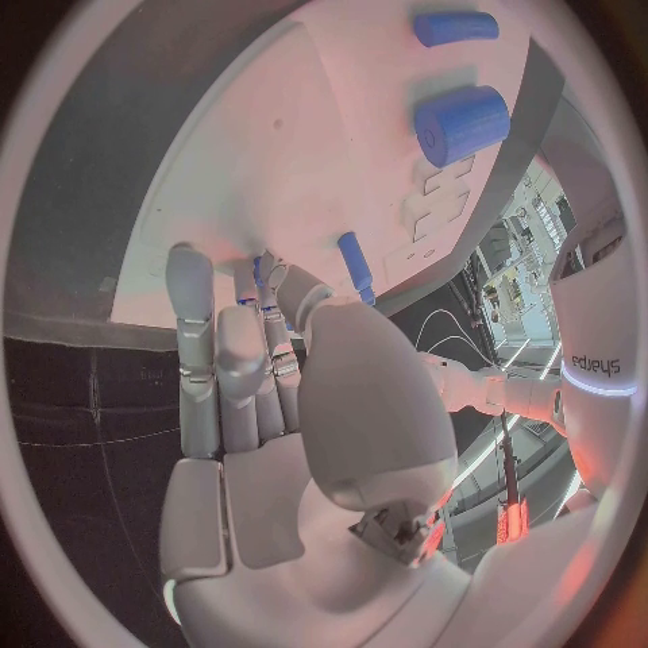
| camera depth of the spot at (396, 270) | 28 centimeters |
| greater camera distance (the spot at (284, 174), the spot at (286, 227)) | The spot at (286, 227) |
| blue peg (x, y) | (355, 266) |
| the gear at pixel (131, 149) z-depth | No gear visible |
